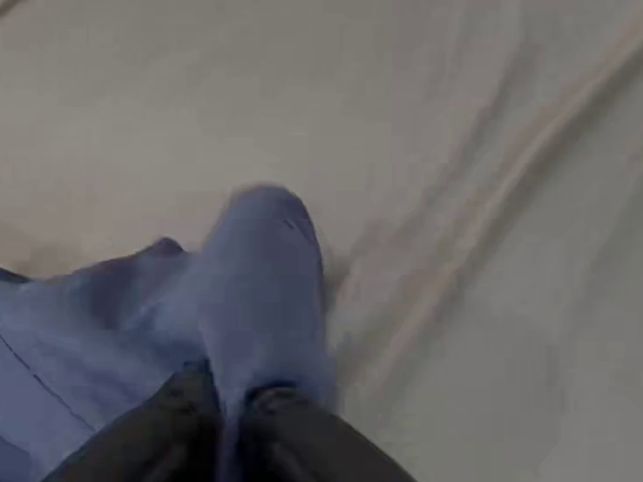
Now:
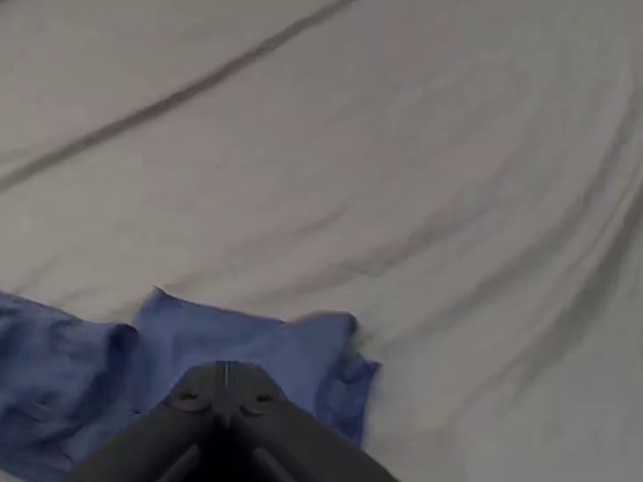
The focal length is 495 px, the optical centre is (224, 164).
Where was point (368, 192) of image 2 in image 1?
[81, 238]
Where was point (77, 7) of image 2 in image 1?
out of view
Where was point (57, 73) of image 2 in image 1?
out of view
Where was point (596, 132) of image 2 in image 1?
[444, 134]
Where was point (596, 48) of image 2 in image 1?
out of view
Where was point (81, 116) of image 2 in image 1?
out of view
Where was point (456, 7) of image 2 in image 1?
out of view
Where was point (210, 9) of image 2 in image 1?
out of view
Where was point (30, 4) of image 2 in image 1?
out of view
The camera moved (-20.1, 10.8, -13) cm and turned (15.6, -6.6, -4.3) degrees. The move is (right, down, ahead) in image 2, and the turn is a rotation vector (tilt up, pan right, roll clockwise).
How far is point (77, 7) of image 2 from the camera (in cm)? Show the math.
Same point in image 1: out of view, so can't triangulate
Estimated depth ≈ 103.1 cm
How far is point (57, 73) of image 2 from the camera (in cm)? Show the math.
Same point in image 1: out of view, so can't triangulate
Estimated depth ≈ 79.7 cm
